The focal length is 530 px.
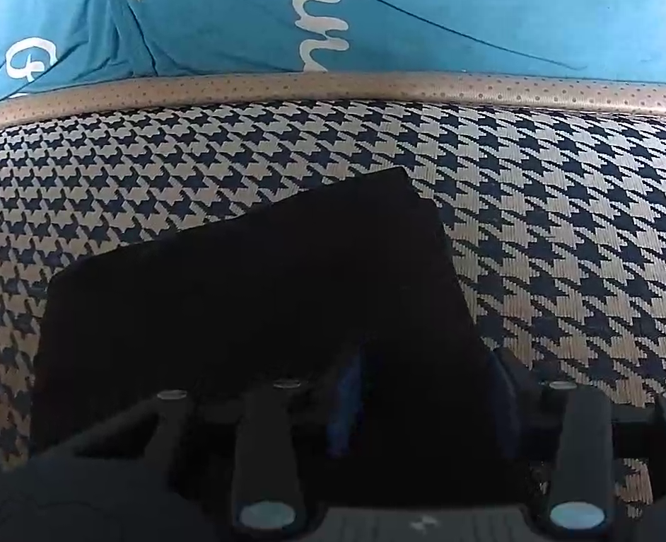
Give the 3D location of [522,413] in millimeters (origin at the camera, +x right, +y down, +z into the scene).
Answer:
(33, 26, 87)

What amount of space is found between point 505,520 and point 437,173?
0.248m

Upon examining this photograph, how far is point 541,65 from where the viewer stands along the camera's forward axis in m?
0.333

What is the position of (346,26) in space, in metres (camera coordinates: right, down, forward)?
(0.005, -0.173, 0.347)

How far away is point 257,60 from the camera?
0.370 m

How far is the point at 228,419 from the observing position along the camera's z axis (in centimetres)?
9.0

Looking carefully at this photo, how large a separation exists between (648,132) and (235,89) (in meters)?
0.290

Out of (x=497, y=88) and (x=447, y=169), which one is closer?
(x=447, y=169)

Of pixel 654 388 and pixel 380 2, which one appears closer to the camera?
pixel 654 388

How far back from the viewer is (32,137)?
0.378m

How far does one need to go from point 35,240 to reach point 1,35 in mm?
254

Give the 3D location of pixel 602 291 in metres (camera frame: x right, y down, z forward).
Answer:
(0.124, 0.011, 0.222)

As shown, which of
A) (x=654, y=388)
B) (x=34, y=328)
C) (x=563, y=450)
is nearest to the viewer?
(x=563, y=450)

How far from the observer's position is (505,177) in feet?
0.909

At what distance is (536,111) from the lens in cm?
32.3

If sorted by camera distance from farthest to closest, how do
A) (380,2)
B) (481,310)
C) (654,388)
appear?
(380,2)
(481,310)
(654,388)

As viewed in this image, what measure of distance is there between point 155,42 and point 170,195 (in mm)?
155

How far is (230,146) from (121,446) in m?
0.268

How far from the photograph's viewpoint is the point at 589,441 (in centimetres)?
7.0

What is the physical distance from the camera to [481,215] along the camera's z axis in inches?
10.28

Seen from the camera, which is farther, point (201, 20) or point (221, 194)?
point (201, 20)

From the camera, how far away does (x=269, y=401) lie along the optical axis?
90 millimetres

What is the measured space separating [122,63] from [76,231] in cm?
17.4
